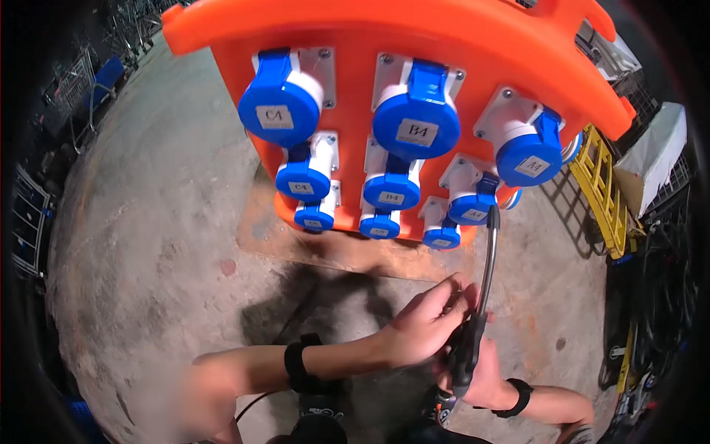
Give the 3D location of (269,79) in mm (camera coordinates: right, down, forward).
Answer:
(-60, -101, 122)

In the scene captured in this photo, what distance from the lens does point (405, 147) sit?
0.563 feet

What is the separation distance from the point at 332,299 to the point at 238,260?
0.978 feet

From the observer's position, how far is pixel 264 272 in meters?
0.594

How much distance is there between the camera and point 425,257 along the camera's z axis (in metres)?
0.506

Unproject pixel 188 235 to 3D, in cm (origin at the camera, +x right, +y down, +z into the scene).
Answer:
(-57.1, 2.4, 61.2)

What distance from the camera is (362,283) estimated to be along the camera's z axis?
0.606 m

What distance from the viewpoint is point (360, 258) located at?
19.71 inches

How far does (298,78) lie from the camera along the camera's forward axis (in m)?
0.134

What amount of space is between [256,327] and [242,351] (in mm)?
378

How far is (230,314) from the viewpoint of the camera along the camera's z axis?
540 mm

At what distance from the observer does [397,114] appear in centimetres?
13.9

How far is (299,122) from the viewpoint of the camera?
157mm

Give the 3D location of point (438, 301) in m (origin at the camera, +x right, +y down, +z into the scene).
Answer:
(0.078, 0.071, 0.203)

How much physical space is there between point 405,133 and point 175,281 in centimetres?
78.6
